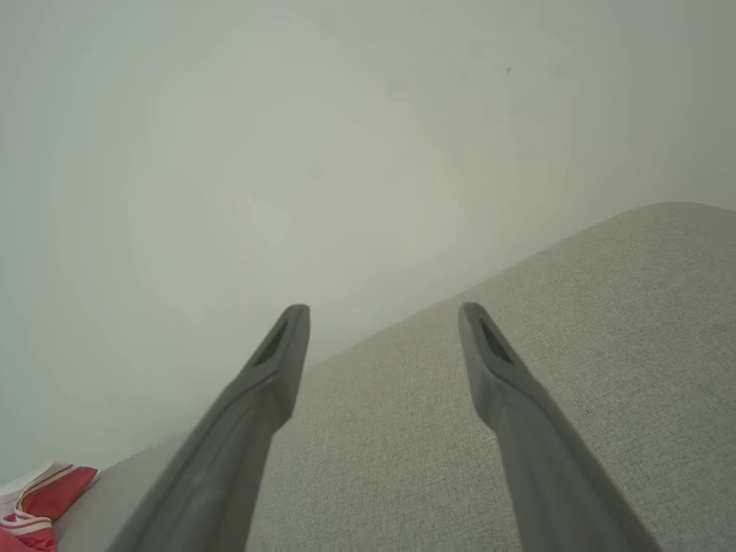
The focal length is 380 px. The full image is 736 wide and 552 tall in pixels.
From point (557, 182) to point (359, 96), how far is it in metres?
0.307

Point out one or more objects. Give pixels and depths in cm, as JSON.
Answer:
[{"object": "worktop", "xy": [674, 345], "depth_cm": 23.4}, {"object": "garment", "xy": [22, 505], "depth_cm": 48.9}]

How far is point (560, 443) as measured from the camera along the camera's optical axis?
0.205 feet

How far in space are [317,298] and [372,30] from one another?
39.4cm

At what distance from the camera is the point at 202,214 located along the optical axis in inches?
23.20

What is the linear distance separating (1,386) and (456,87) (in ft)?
3.204

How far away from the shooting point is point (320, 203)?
1.871 feet

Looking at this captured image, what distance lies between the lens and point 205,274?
2.059ft

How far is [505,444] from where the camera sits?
0.240 ft

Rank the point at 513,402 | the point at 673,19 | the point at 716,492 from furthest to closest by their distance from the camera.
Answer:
the point at 673,19
the point at 716,492
the point at 513,402

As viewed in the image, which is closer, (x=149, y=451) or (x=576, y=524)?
(x=576, y=524)

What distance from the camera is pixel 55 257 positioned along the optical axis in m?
0.633

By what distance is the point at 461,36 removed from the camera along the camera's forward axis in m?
0.471

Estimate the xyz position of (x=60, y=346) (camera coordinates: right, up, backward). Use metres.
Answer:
(-0.551, -0.126, -0.699)

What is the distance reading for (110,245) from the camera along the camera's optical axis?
61.9 cm

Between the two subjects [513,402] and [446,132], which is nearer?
[513,402]

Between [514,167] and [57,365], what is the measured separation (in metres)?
0.864

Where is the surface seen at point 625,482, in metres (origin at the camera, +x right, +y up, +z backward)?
(0.136, -0.110, -0.186)
